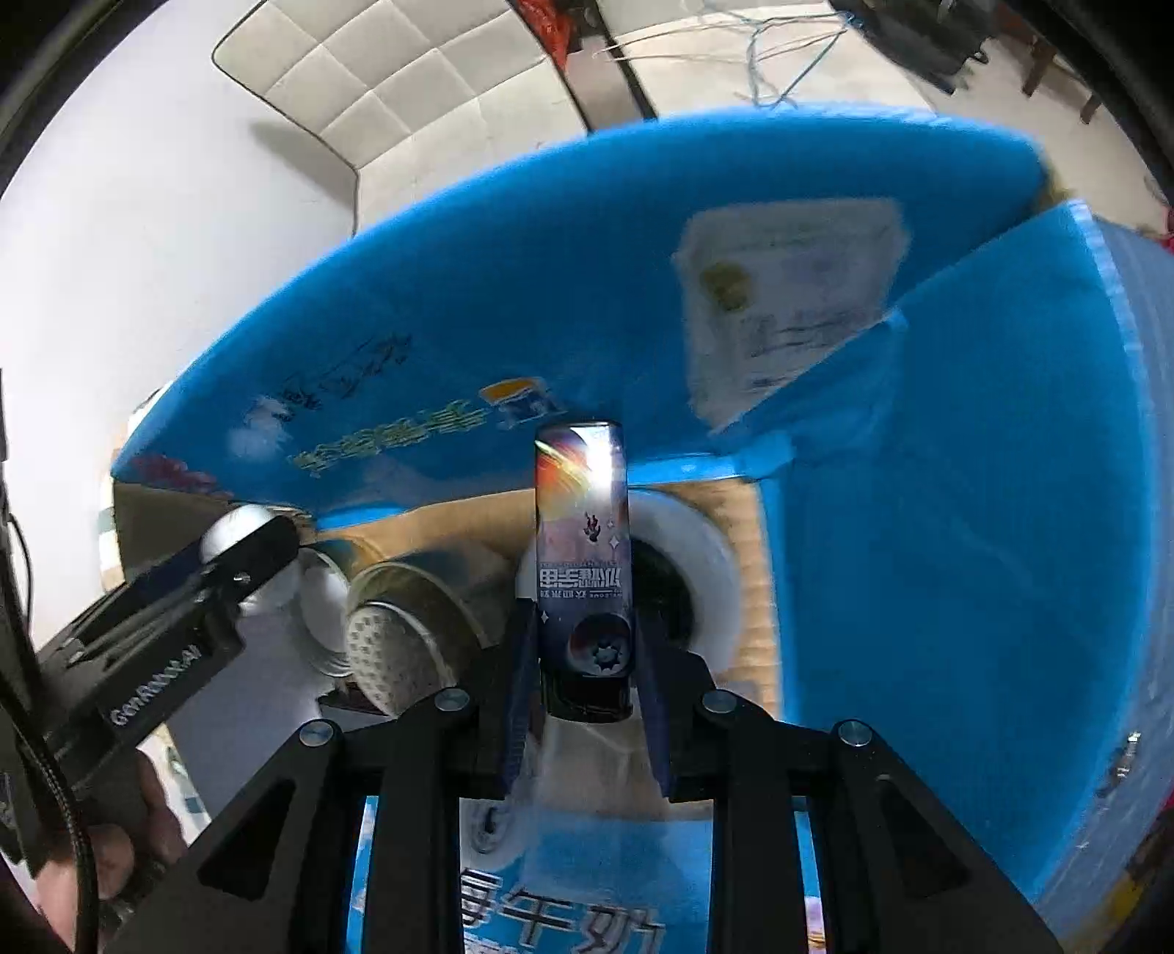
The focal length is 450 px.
Grasp planning: width of the slim dark printed can? Give it in inches. Leave out the unit. -> 0.9
Of the white tape roll and the slim dark printed can, which lies nearer to the camera? -> slim dark printed can
